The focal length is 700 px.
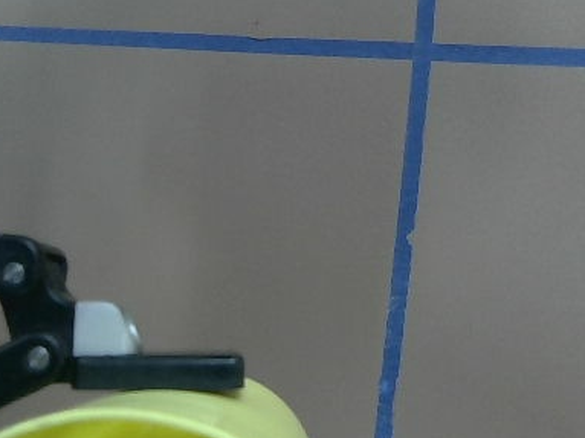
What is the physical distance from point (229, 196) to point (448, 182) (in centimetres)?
12.6

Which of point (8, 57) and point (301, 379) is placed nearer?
point (301, 379)

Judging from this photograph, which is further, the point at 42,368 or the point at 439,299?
the point at 439,299

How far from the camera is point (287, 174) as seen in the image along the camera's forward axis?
409mm

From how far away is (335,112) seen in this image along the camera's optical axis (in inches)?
15.83

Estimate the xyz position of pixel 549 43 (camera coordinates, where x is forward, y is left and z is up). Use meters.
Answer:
(0.376, -0.138, 0.094)

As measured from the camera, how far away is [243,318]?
0.414 m

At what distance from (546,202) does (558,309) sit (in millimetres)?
56

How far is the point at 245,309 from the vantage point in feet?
1.357

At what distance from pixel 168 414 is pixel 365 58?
0.299 m

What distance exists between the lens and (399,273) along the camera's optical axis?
0.393 meters

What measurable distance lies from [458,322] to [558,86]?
13.7cm

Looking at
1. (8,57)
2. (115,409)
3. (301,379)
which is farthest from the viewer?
(8,57)

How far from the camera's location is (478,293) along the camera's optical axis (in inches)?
15.10

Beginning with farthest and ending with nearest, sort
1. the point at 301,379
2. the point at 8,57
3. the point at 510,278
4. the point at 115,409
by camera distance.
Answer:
the point at 8,57
the point at 301,379
the point at 510,278
the point at 115,409

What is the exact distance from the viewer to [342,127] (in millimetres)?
401

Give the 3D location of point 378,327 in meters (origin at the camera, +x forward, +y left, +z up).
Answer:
(0.396, -0.047, -0.059)

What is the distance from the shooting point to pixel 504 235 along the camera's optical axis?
381 millimetres

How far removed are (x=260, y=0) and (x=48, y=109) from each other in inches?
6.06

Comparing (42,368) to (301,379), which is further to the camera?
(301,379)

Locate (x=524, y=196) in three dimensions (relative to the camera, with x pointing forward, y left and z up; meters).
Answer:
(0.378, -0.123, 0.012)

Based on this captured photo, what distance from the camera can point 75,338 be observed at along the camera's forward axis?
16.6cm

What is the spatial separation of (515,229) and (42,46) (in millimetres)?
313
